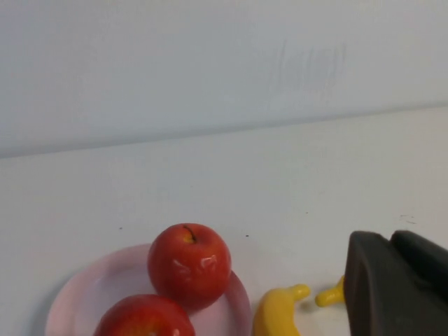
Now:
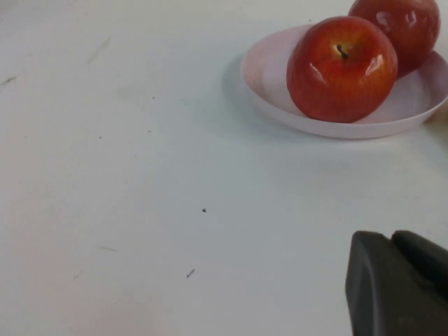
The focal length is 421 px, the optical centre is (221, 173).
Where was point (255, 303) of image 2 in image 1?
out of view
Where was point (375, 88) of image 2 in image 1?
out of view
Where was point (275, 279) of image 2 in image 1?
out of view
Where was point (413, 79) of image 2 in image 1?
[219, 304]
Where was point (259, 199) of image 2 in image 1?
out of view
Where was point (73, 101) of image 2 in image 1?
out of view
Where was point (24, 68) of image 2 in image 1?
out of view
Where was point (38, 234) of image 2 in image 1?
out of view
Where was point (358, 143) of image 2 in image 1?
out of view
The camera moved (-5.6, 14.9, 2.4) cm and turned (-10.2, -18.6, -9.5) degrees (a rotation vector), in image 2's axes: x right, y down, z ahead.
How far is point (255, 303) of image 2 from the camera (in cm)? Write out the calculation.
In image 1: out of view, so can't triangulate
Depth by eye: about 24.0 cm
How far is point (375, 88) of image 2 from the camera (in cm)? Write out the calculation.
In image 1: out of view, so can't triangulate
Depth by eye: about 30.4 cm
